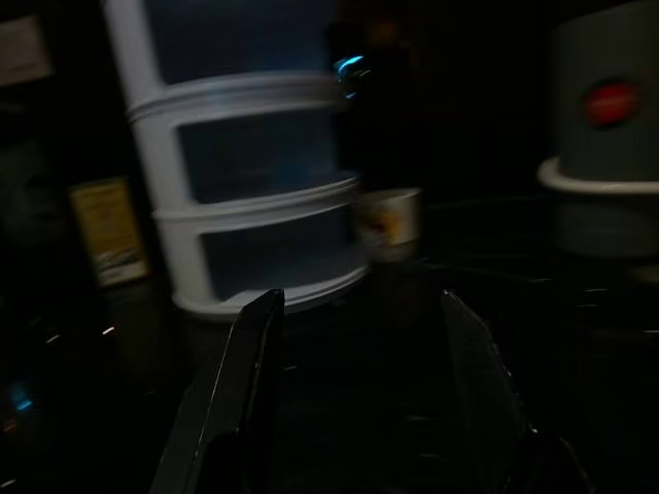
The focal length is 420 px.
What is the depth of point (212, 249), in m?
0.428
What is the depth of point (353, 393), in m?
0.280
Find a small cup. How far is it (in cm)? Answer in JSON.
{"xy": [387, 213], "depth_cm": 51.4}
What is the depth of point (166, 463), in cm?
6.1
